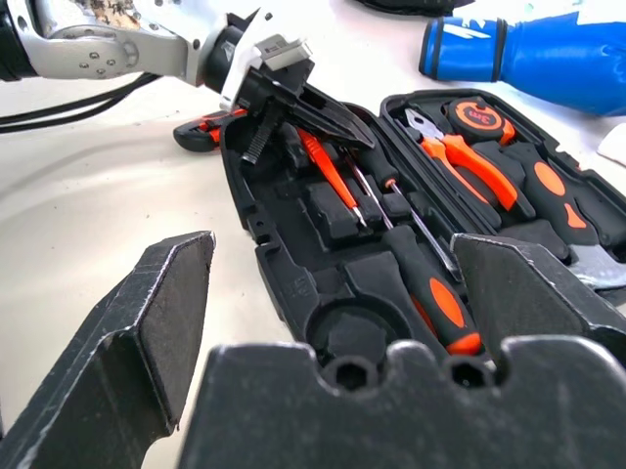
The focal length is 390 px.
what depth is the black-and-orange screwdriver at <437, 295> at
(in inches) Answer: Its depth is about 6.7 inches.
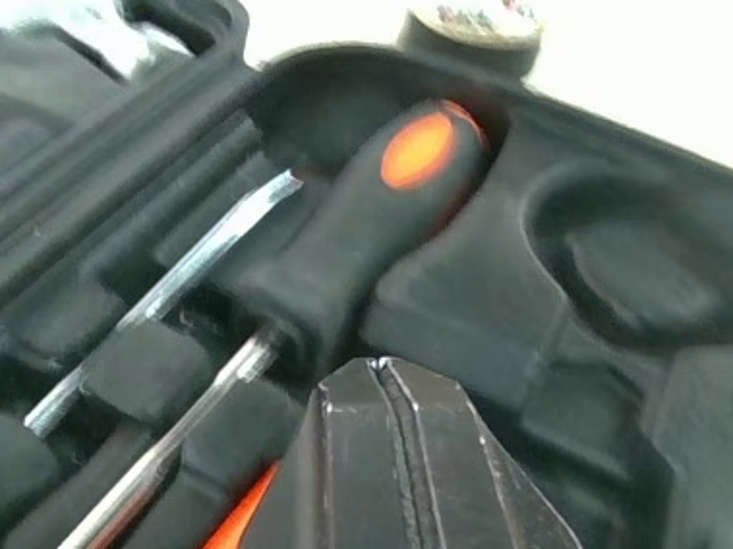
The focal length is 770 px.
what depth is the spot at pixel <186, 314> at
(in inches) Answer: Its depth is about 5.3 inches.
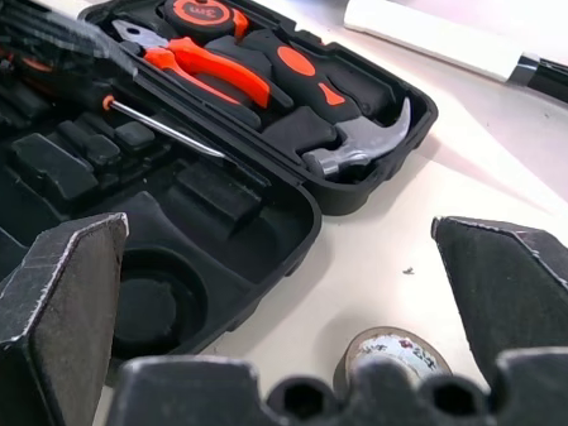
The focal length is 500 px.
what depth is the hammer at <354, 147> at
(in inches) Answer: Its depth is about 9.3 inches.
